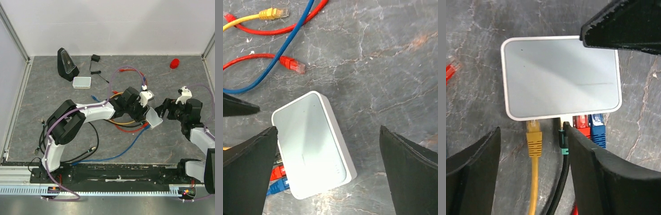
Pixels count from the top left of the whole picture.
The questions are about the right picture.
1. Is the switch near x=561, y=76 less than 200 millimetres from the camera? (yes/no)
Yes.
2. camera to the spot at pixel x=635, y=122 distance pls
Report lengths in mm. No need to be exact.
209 millimetres.
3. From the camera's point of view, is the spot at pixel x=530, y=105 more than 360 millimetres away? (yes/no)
No.
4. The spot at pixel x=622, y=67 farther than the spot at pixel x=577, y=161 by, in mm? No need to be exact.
88 millimetres.
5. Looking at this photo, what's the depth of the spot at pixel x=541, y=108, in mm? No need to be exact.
163 millimetres.
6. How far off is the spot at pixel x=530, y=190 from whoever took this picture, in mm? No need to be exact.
184 millimetres.
